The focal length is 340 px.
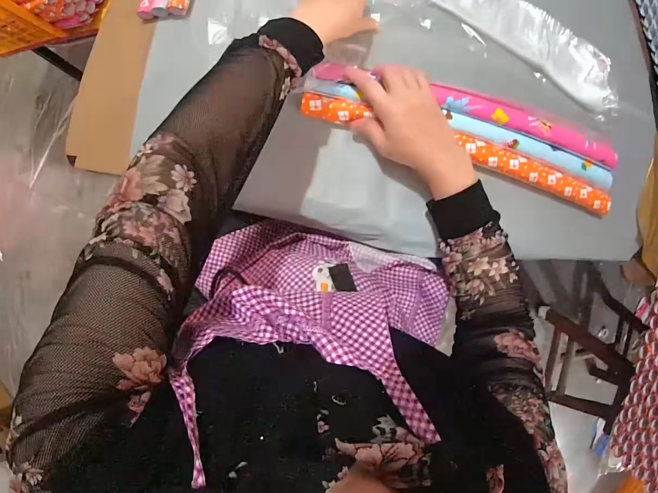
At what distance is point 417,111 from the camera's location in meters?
0.33

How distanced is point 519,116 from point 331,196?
0.869ft

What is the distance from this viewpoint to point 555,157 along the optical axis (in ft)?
1.19

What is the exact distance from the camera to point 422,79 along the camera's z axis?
13.46 inches

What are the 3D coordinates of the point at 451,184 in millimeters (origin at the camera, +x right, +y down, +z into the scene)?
(132, -64, 341)

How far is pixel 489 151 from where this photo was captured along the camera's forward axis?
1.215 feet

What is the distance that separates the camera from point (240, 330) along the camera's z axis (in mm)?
254

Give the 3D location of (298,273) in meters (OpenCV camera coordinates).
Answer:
(-0.036, 0.032, 0.400)

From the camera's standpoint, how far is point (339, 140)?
1.308 ft

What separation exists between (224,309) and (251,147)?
14.6 cm

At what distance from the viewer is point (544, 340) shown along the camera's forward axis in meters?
0.87

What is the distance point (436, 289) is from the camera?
0.43 meters

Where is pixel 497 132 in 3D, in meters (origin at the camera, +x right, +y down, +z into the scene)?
(0.210, -0.136, 0.364)

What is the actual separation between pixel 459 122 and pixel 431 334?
0.28 meters

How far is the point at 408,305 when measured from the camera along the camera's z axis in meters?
0.45

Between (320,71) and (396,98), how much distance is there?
3.88 inches
